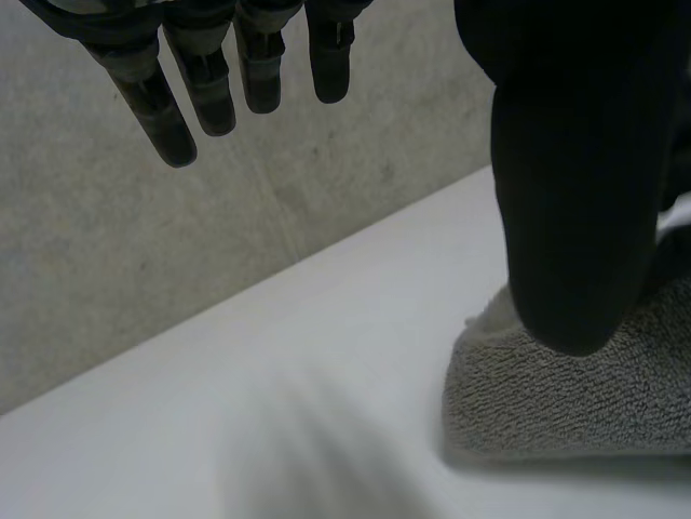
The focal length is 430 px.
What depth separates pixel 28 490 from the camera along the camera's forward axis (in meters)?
0.420

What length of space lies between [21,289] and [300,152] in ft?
1.397

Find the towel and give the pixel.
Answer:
[582,401]

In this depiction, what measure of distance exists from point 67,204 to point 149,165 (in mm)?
114

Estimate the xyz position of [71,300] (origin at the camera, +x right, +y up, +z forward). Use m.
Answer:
(-0.372, -0.050, 0.570)

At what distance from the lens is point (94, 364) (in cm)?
59.4

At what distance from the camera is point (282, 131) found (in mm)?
653

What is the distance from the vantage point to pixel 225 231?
64.2cm

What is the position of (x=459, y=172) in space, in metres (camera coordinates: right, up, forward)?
(0.216, 0.173, 0.809)

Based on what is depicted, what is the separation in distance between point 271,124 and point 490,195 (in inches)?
14.64

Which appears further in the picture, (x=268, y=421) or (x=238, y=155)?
(x=238, y=155)

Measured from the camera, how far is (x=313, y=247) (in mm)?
707

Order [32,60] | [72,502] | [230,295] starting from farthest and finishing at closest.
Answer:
[230,295]
[32,60]
[72,502]

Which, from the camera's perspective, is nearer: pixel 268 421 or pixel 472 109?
pixel 268 421

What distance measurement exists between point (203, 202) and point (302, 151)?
17.3 cm

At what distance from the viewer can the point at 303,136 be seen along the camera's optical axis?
0.669 meters

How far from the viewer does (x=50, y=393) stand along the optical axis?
0.566 m

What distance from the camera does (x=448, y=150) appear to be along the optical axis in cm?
79.0
